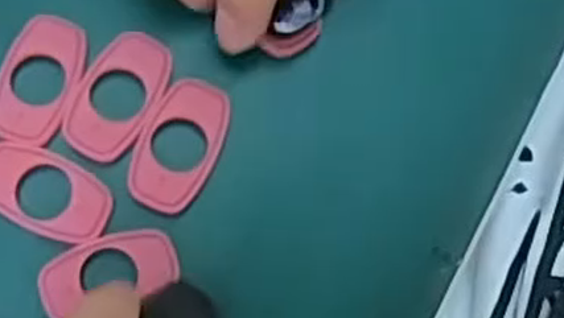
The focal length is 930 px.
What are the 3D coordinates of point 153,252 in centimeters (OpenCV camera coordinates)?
(-3.0, 2.2, 21.2)

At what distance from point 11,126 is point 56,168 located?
1.5 centimetres

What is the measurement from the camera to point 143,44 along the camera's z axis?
22.2 cm

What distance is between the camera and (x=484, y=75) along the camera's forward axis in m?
0.236

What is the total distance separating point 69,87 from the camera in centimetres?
21.7

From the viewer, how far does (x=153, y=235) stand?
0.213 m

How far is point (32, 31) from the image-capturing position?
22.0cm

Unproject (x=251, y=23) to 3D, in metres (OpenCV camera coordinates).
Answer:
(-0.007, -0.031, 0.214)

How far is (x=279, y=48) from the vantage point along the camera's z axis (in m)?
0.228

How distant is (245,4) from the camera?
211 millimetres

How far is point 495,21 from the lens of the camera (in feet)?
0.778

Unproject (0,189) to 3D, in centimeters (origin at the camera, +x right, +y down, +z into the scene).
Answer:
(-6.6, 0.7, 21.1)

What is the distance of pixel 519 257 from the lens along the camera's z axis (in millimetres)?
356

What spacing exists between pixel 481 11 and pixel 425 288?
7.0cm
